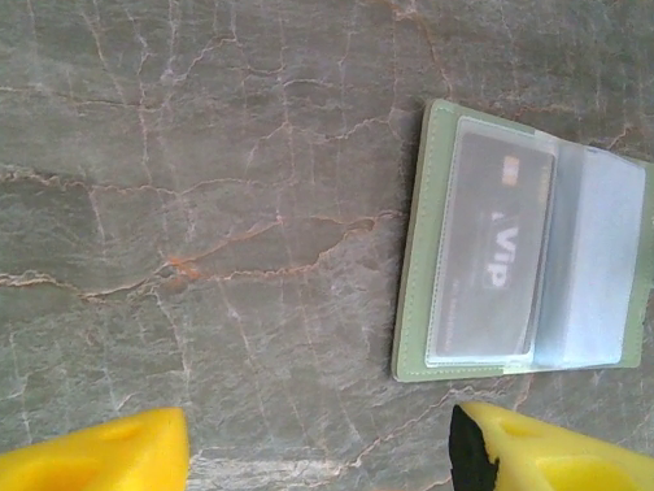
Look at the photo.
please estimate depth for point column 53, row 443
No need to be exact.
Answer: 7 centimetres
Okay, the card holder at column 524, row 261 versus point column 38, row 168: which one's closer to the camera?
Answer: point column 38, row 168
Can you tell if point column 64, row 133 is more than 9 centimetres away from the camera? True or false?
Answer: true
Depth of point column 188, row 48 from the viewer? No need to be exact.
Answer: 15 centimetres
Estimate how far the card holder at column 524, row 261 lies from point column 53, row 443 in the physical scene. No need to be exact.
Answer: 19 centimetres
